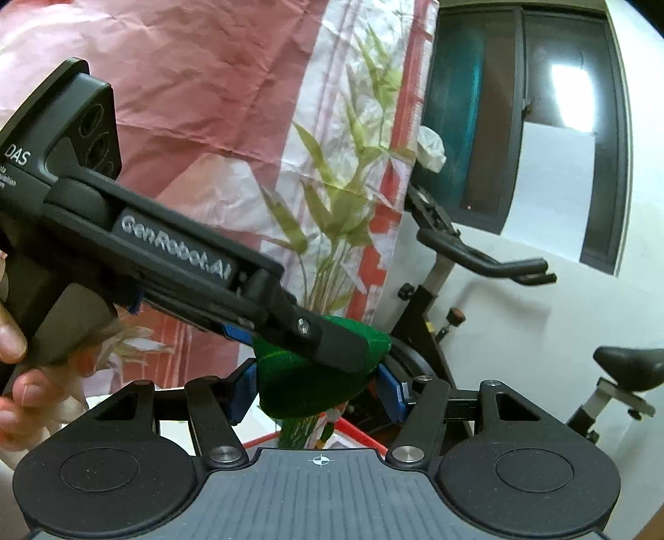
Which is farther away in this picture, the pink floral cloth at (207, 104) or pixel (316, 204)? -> pixel (316, 204)
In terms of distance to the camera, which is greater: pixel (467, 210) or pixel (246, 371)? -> pixel (467, 210)
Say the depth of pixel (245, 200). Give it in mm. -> around 497 millimetres
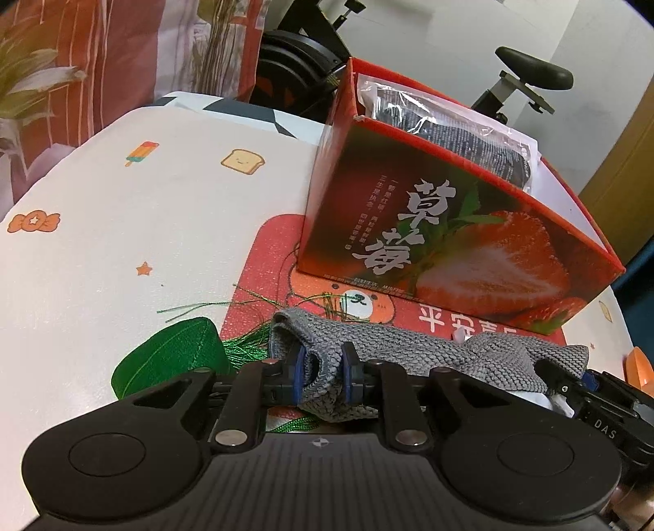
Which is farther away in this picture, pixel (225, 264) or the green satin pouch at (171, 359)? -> pixel (225, 264)
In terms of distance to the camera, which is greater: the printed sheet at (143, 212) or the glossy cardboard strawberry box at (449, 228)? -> the printed sheet
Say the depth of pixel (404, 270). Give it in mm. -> around 216 millimetres
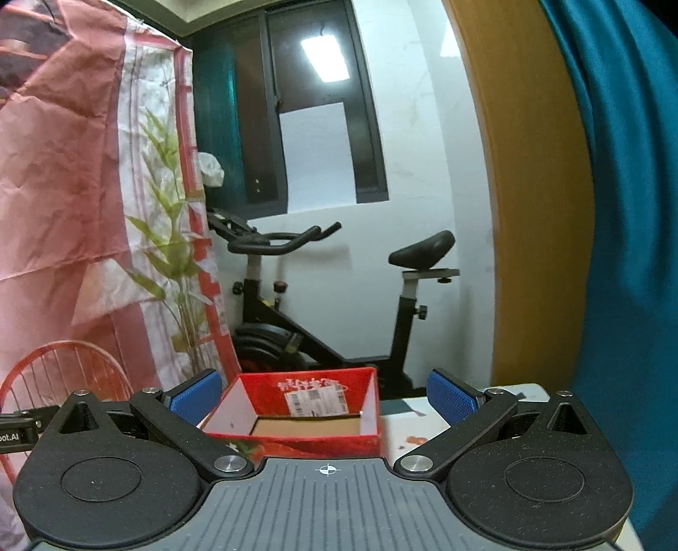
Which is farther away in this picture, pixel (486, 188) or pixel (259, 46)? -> pixel (259, 46)
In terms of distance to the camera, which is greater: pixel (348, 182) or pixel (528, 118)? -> pixel (348, 182)
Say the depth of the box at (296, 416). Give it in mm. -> around 675 millimetres
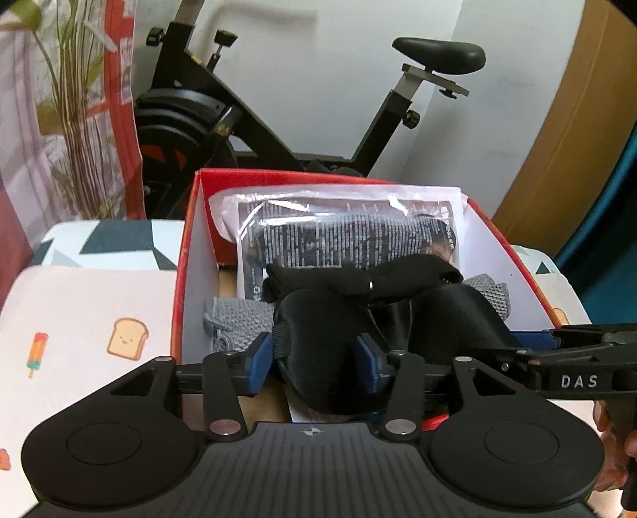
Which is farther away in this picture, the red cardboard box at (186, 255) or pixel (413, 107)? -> pixel (413, 107)
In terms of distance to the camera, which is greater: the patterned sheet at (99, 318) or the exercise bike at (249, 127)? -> the exercise bike
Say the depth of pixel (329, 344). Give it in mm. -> around 147 millimetres
